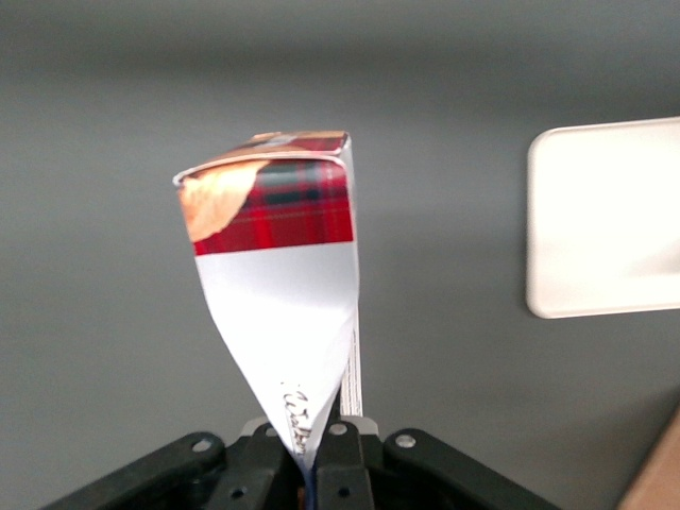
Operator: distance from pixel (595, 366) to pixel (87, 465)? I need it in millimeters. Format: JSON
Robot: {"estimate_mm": 814}
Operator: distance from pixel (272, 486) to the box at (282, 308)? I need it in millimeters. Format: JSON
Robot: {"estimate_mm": 46}
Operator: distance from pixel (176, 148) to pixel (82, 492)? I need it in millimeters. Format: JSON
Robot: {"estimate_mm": 536}
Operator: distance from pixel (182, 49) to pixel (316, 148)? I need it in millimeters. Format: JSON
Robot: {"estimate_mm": 523}
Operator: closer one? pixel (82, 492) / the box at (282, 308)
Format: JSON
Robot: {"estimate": "pixel (82, 492)"}
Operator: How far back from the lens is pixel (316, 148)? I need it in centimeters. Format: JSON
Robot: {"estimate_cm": 11.6}
